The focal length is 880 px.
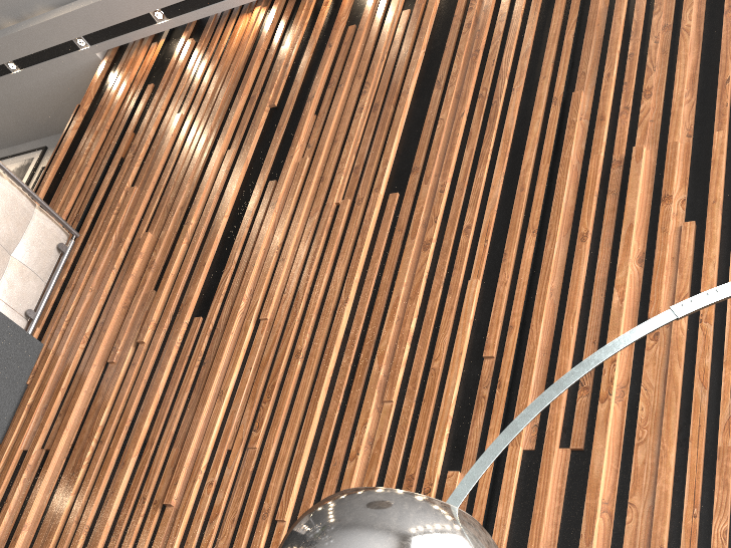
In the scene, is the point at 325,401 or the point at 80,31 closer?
the point at 325,401

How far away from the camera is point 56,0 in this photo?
256 inches

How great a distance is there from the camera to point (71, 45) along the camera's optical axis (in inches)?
257

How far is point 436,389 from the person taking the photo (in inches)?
131

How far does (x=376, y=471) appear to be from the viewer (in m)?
3.21

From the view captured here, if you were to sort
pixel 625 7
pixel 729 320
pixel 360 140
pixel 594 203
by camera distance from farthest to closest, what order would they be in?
1. pixel 360 140
2. pixel 625 7
3. pixel 594 203
4. pixel 729 320

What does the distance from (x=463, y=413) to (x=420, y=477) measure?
0.95 feet

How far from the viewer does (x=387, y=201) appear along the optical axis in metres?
4.15

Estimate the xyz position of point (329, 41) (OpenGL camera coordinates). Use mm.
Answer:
(-199, 1265, -5140)

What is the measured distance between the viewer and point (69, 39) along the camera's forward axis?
6.48 m

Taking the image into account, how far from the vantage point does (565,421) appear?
9.83 ft

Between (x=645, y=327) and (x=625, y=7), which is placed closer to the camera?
(x=645, y=327)

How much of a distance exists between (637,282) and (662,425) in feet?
1.98

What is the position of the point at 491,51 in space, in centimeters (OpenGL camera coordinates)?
(60, 104, -444)

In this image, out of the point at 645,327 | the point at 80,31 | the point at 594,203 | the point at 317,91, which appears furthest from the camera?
the point at 80,31

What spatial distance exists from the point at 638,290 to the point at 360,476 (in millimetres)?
1210

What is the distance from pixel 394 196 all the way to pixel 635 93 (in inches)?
43.3

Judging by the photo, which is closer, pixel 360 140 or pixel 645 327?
pixel 645 327

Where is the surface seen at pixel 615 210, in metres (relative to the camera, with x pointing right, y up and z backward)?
(0.96, 0.24, -3.47)

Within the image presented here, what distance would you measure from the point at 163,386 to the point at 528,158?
1.94 m

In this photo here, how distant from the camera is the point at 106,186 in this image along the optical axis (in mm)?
5451

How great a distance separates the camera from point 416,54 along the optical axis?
4.68 meters

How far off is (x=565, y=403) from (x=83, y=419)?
2.40 metres
